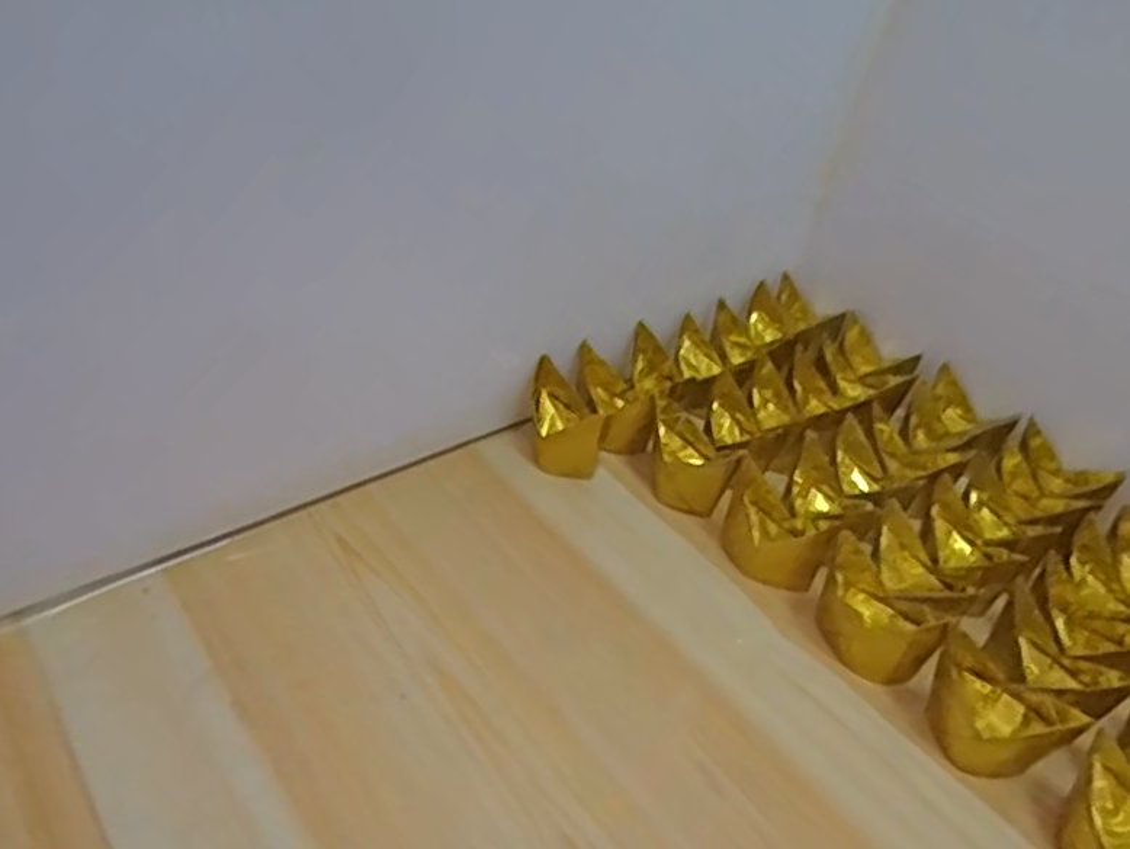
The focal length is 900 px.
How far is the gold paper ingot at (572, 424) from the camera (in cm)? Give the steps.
Opposite edges: (548, 356), (548, 474)
Real span ≈ 6.3 cm
Span in the image = 474 - 356 = 118 px
Distance = focal length · real span / span in the image = 900 · 6.3 / 118 = 48.1 cm
